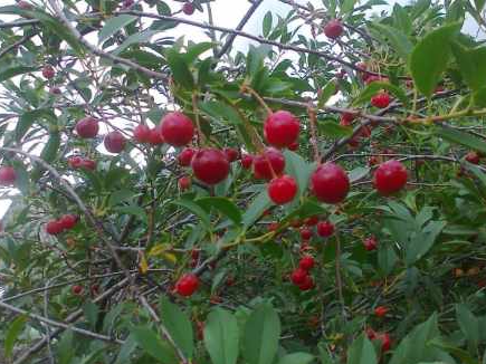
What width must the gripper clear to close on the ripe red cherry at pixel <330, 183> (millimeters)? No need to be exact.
16 millimeters
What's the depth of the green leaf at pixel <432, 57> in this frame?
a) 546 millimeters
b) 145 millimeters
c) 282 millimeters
c)
